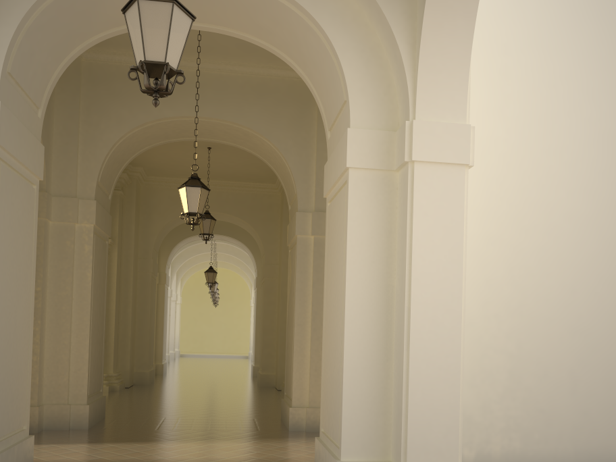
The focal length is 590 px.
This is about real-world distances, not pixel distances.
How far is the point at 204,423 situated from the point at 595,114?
8290 mm

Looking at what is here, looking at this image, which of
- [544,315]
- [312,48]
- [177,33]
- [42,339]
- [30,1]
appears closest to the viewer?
[177,33]

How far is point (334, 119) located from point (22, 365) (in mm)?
4721

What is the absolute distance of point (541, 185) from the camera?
8403 millimetres

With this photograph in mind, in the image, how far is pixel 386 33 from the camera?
6647 millimetres

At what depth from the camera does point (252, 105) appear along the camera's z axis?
11.2 metres

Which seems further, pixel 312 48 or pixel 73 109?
pixel 73 109

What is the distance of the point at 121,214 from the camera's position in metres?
17.7

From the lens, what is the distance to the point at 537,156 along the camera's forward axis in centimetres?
847

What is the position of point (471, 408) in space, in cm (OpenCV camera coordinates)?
(220, 238, 774)

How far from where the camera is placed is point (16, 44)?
6.47 metres

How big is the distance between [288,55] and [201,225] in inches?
327

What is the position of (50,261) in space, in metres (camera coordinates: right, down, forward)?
(-4.42, 0.52, 10.17)

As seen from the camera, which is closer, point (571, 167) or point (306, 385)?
point (571, 167)

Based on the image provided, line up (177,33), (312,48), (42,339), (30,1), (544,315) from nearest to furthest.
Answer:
(177,33), (30,1), (312,48), (544,315), (42,339)

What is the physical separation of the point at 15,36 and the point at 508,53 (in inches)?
244

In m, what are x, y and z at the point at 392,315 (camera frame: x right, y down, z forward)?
(0.91, 0.91, 6.37)

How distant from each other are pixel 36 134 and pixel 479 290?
598 cm

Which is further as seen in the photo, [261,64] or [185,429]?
[261,64]

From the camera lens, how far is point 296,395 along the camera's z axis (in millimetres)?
10465

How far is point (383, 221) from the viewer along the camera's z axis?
21.4ft

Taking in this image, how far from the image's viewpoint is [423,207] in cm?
620

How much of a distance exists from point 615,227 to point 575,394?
2.41 m
